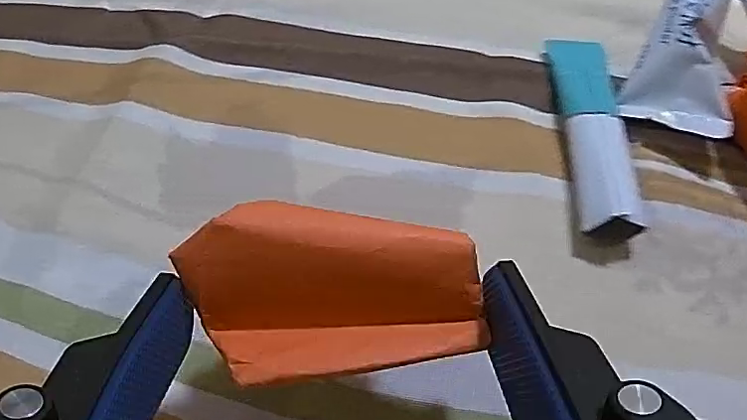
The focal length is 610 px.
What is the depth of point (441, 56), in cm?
22.7
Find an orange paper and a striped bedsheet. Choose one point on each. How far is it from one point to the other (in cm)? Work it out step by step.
Orange paper: pixel (289, 289), depth: about 11.1 cm
Striped bedsheet: pixel (129, 43), depth: about 23.9 cm
Offset across the image: about 9.9 cm
Depth offset = 23.9 - 11.1 = 12.8 cm
Total distance = sqrt(offset across the image^2 + depth offset^2) = sqrt(9.9^2 + 12.8^2) = 16.2 cm
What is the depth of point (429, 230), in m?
0.114
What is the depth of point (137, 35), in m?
0.244
